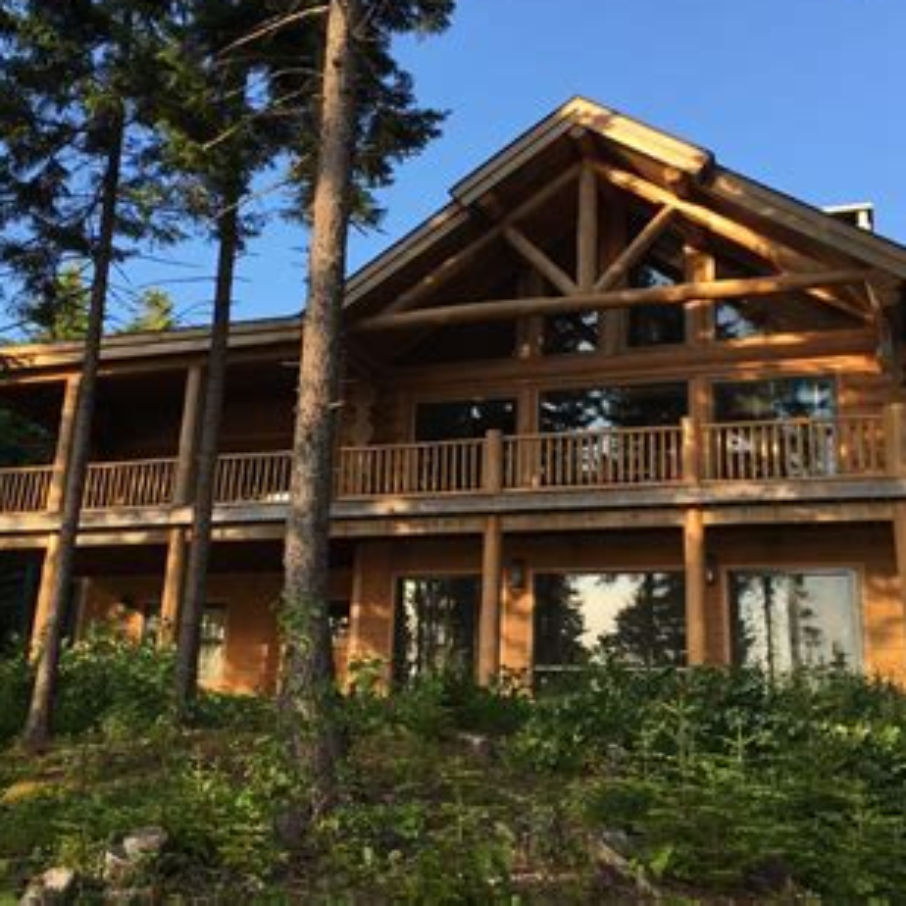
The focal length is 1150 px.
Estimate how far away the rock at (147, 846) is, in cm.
655.5
